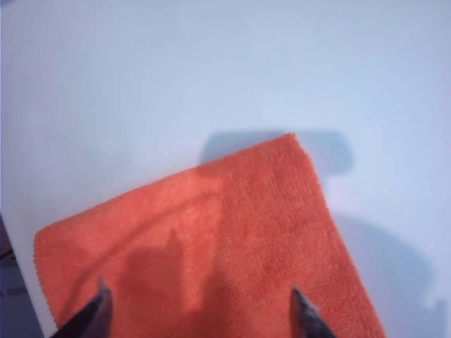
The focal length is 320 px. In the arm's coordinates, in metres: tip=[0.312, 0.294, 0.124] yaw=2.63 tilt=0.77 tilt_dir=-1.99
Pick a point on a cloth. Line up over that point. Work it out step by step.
Cloth: pixel (211, 233)
Spot straight below the gripper: (225, 269)
Offset right in the image ≈ -0.009 m
Offset up in the image ≈ 0.018 m
Image right, in the arm's axes = (cos(yaw), sin(yaw)) = (cos(2.63), sin(2.63)) = (-0.872, 0.490)
Image up, in the arm's axes = (-sin(yaw), cos(yaw)) = (-0.490, -0.872)
Move = offset right × image right + offset up × image up = -0.009 × (-0.872, 0.490) + 0.018 × (-0.490, -0.872) = (-0.001, -0.020) m
Target = tip + move = (0.312, 0.294) + (-0.001, -0.020) = (0.311, 0.274) m
Distance to move = √((-0.001)² + (-0.020)²) = 0.02002 m
Lined up to begin with (within 0.02 m)? 0.02002 ≥ 0.02, so no
